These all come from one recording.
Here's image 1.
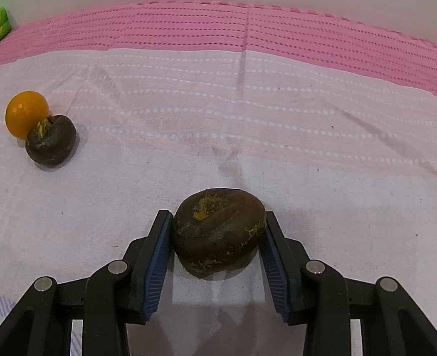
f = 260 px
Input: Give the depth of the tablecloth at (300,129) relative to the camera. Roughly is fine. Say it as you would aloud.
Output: Seventeen centimetres
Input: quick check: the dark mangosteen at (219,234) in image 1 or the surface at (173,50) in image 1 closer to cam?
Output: The dark mangosteen at (219,234) in image 1
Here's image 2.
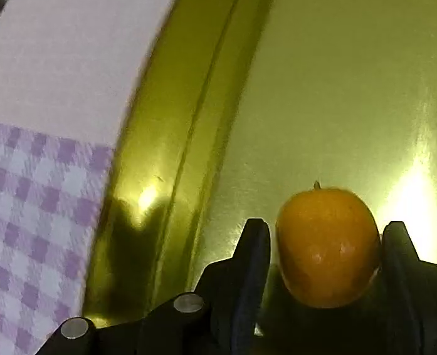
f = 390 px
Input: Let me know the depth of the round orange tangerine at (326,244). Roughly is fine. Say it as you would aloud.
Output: Eleven centimetres
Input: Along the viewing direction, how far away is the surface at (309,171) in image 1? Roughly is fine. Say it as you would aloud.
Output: Fifteen centimetres
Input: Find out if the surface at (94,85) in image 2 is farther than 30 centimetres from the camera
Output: No
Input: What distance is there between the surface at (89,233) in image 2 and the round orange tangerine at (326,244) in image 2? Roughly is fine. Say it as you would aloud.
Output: Twelve centimetres
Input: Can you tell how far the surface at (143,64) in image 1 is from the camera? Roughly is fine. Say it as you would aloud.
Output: Twenty-one centimetres
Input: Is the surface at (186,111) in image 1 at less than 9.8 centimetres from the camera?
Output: No
